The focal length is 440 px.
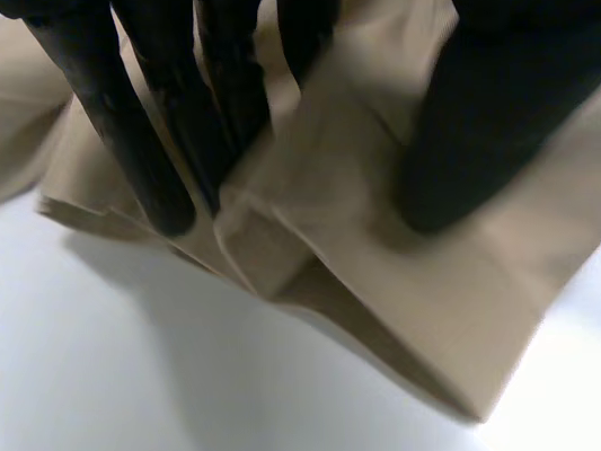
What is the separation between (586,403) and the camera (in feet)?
0.59

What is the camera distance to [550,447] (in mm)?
173

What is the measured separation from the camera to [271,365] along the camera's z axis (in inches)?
7.68

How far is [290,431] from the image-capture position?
180 mm

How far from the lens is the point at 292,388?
190 millimetres

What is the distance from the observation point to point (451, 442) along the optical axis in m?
0.18
